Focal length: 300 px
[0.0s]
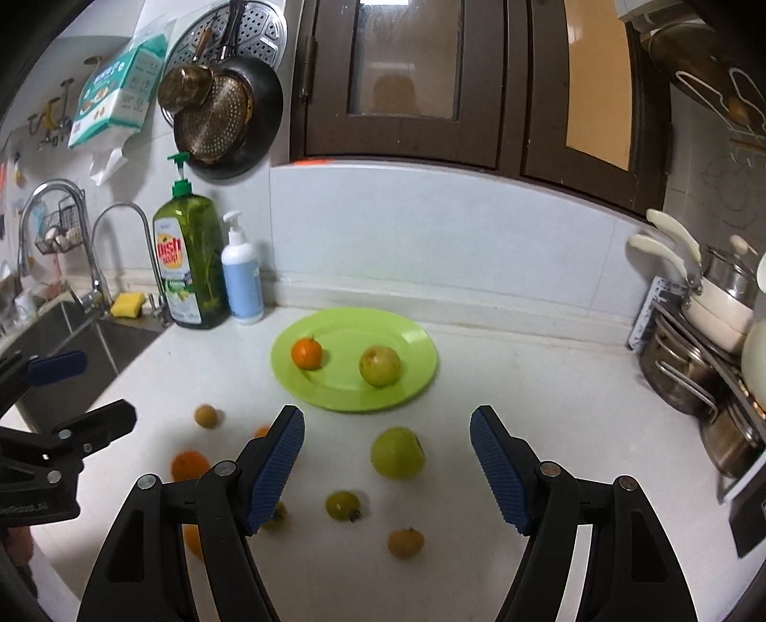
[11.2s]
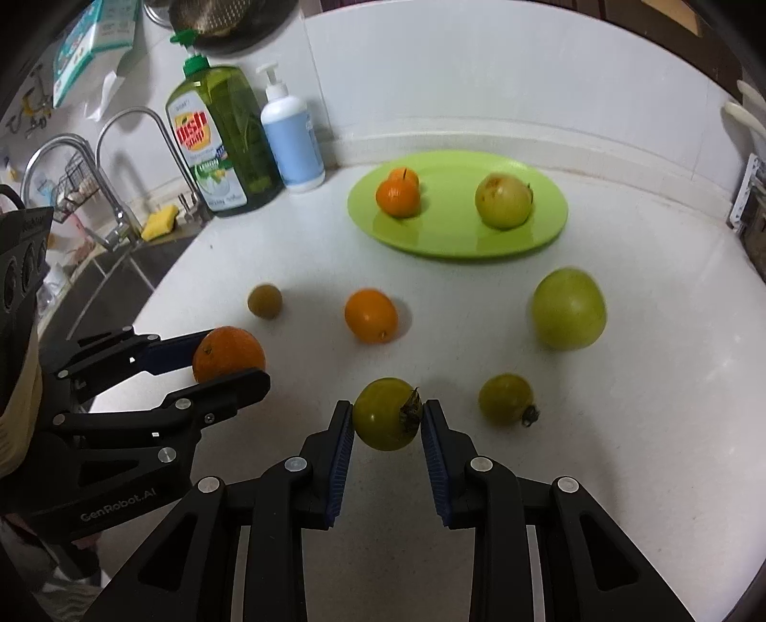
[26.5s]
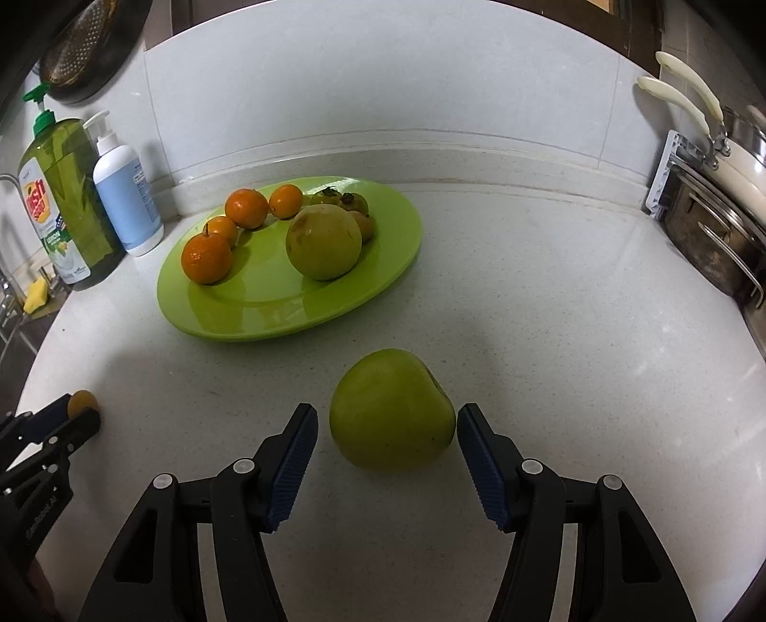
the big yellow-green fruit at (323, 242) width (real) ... 5 centimeters
